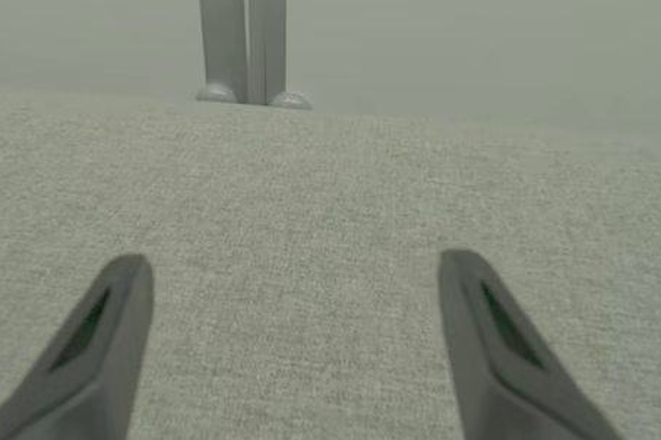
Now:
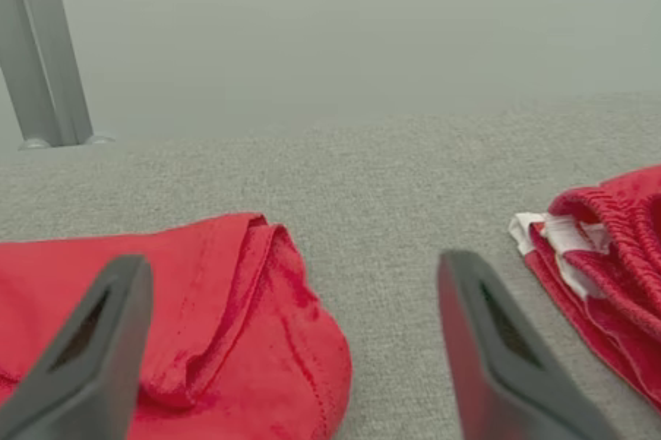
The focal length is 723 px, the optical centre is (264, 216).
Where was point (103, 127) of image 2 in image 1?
[299, 87]
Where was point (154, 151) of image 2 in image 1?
[417, 143]
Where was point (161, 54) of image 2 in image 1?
[388, 12]
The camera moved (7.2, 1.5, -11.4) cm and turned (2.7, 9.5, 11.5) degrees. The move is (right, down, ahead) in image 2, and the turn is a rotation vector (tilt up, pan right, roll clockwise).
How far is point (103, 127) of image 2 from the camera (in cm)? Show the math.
Same point in image 1: (299, 87)
Lens distortion: small
With the camera's turn undone = (299, 87) rotated by (-2.7, -9.5, -11.5) degrees = (157, 128)
Shift in x = 157 - 103 = 54 px
Pixels from centre = 157 - 264 = -107 px
Depth = (focal length × move right - pixels from centre × move ahead) / shift = (723 × 7.2 - (-107) × (-11.4)) / 54 = (5205.6 - 1219.8) / 54 = 3985.8 / 54 = 73.8 cm
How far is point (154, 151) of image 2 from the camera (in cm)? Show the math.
Same point in image 1: (417, 143)
Lens distortion: small
With the camera's turn undone = (417, 143) rotated by (-2.7, -9.5, -11.5) degrees = (282, 162)
Shift in x = 282 - 154 = 128 px
Pixels from centre = 282 - 264 = 18 px
Depth = (focal length × move right - pixels from centre × move ahead) / shift = (723 × 7.2 - 18 × (-11.4)) / 128 = (5205.6 - (-205.2)) / 128 = 5410.8 / 128 = 42.3 cm
